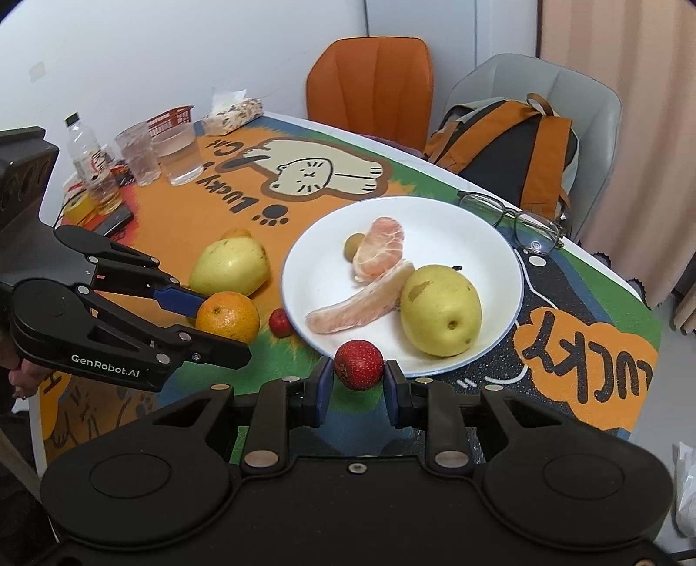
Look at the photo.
Operator: Estimate the distance from the camera to the small round fruit at pixel (x=353, y=244). [cm] Digits only.
Robot: 30.9
Operator: Which one is farther, camera-wise: the table at pixel (x=587, y=314) or the pear at pixel (x=440, y=309)?
Robot: table
Operator: Tell me the distance between the camera and the spot at pixel (x=459, y=147). [cm] Digits only.
Robot: 61.4
Operator: Estimate how far the table at pixel (x=587, y=314) lies from the white plate at pixel (x=440, y=218) in the physical scene. [cm] Digits only.
Robot: 18.2
Operator: The small red fruit at pixel (x=359, y=364) is how far from the camera, in cm? Digits only.
Robot: 13.7
Operator: What is the direct line distance between the backpack at pixel (x=505, y=144) and the small red fruit at pixel (x=359, y=364), in cm? Digits only.
Robot: 61.0
